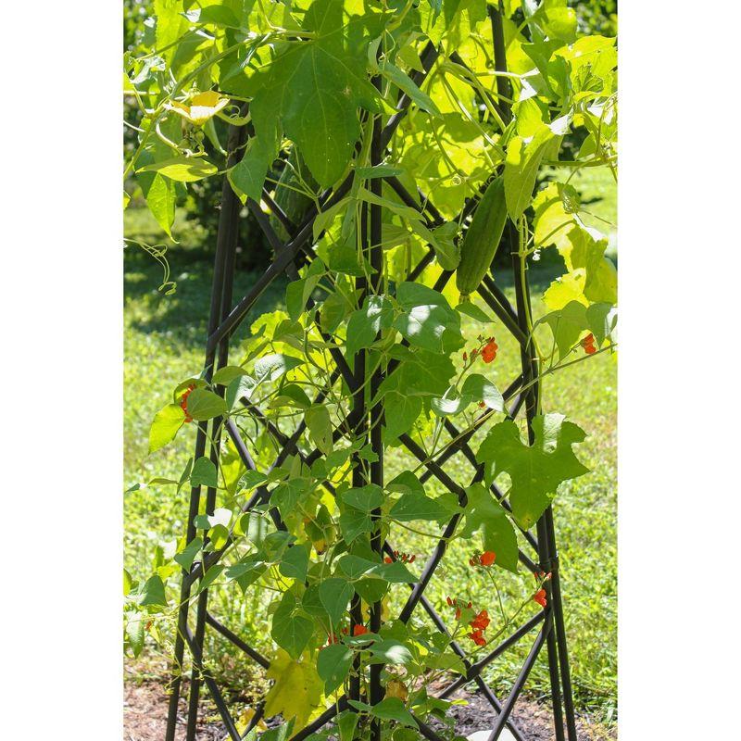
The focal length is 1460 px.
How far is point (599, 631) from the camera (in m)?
3.232
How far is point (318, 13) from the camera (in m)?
1.724
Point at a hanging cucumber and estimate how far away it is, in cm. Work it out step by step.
Pixel: (482, 239)
Edges: (461, 300), (502, 177)
Apparent span = sqrt((502 - 461)^2 + (300 - 177)^2) = 130 px
Physical span ≈ 17.6 cm
Distance = focal length * physical span / apparent span = 1460 * 17.6 / 130 = 197.7 cm
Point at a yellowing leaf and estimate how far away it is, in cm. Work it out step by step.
Pixel: (293, 689)
Edges: (282, 648), (297, 727)
Apparent span = sqrt((297 - 282)^2 + (727 - 648)^2) = 80 px
Physical span ≈ 12.1 cm
Distance = focal length * physical span / apparent span = 1460 * 12.1 / 80 = 220.8 cm
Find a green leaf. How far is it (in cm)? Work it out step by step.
Pixel: (533, 461)
Edges: (509, 502), (563, 416)
Apparent span = sqrt((563 - 509)^2 + (502 - 416)^2) = 102 px
Physical span ≈ 13.4 cm
Distance = focal length * physical span / apparent span = 1460 * 13.4 / 102 = 191.8 cm
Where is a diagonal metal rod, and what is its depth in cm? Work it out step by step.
Pixel: (493, 655)
Edges: (440, 697), (545, 612)
Apparent span = sqrt((545 - 440)^2 + (697 - 612)^2) = 135 px
Physical span ≈ 19.8 cm
Distance = focal length * physical span / apparent span = 1460 * 19.8 / 135 = 214.1 cm
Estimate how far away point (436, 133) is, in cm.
214.2
